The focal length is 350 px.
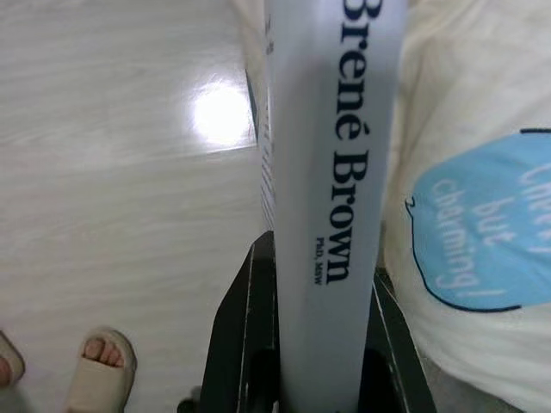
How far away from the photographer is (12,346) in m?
0.673

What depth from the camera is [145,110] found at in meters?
0.673

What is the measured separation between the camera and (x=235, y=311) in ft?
0.226

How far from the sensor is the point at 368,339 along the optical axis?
0.066m

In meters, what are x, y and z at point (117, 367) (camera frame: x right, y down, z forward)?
(-0.303, 0.310, 0.655)

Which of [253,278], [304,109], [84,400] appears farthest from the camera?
[84,400]

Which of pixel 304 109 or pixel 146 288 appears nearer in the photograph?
pixel 304 109

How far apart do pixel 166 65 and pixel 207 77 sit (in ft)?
0.264

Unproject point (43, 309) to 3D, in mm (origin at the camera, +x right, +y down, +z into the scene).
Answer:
(-453, 204, 671)

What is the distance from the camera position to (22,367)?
2.216 ft

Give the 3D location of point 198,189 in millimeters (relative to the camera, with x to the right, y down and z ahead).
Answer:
(-152, -28, 672)

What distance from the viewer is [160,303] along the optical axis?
677 millimetres

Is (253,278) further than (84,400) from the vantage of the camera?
No

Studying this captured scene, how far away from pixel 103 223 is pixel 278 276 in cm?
69.4

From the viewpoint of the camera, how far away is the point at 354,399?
0.206 feet

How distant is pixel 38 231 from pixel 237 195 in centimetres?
39.1

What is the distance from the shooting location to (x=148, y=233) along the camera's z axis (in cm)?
67.1

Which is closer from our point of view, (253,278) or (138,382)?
(253,278)

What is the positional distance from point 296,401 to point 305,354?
1.1cm

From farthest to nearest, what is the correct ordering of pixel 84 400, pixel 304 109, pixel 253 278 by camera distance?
pixel 84 400 → pixel 253 278 → pixel 304 109

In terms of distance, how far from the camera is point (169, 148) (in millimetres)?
674

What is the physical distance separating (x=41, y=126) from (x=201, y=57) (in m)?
0.337

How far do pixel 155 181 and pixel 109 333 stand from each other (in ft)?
1.002
